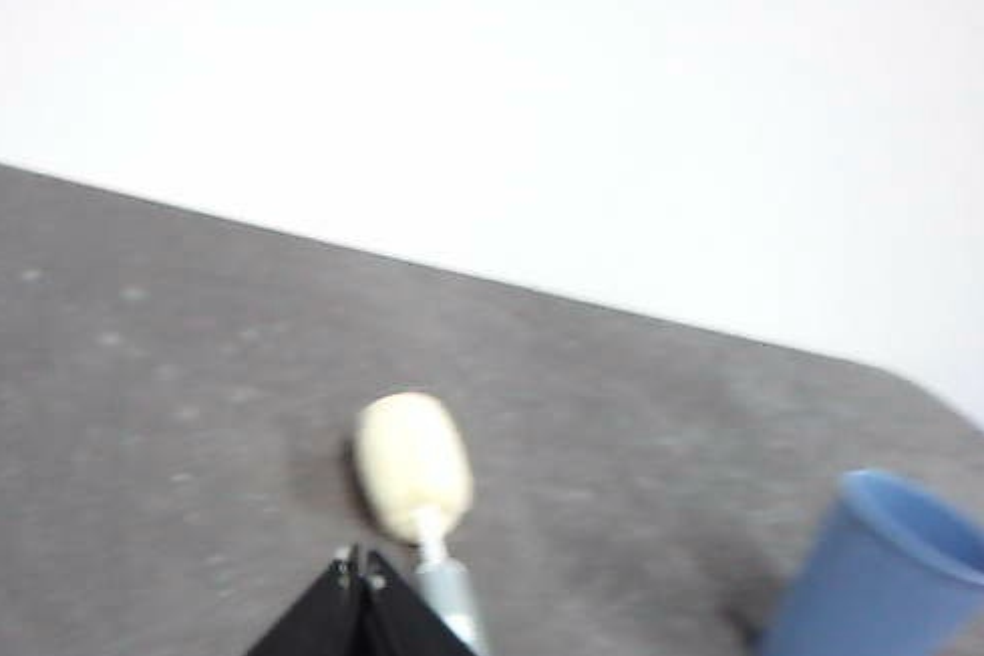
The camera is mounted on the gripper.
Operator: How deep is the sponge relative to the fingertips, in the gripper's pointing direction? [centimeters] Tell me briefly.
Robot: It's 30.8cm.
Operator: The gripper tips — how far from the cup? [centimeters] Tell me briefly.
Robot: Around 38.3cm to the cup.
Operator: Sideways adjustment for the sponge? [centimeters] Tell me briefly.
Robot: Something like 2.6cm to the right.
